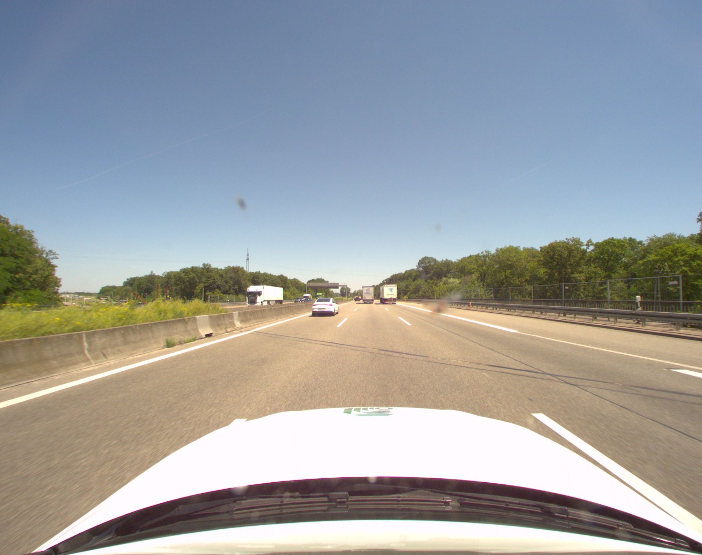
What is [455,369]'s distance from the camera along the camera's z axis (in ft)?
20.2

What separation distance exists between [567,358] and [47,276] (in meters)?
87.0

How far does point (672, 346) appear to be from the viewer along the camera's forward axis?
8.19 m

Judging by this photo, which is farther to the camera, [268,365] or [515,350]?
[515,350]

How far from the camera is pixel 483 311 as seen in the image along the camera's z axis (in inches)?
1036

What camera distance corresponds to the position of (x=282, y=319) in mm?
22631

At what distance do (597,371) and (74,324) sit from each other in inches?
457

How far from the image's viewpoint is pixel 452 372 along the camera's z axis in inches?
230

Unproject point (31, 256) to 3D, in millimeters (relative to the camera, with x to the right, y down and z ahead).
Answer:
(-31887, -2008, 31995)

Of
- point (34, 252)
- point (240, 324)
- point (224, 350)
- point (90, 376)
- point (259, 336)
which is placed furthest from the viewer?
point (34, 252)

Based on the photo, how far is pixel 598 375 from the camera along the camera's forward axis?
5391 millimetres

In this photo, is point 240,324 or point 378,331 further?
point 240,324

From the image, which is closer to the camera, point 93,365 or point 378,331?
point 93,365

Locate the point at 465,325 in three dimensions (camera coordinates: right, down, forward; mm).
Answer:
(6061, 2501, 15702)

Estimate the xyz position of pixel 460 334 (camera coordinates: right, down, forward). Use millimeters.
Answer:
(4457, 2260, 11977)

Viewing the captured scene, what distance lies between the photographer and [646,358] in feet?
21.9

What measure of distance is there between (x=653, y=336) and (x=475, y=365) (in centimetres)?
864

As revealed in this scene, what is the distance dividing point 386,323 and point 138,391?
45.1ft

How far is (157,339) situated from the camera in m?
9.86

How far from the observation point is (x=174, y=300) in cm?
1393

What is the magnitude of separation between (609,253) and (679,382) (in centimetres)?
8869

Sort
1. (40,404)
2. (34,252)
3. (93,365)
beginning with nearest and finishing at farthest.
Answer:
(40,404), (93,365), (34,252)

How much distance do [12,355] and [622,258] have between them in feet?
315
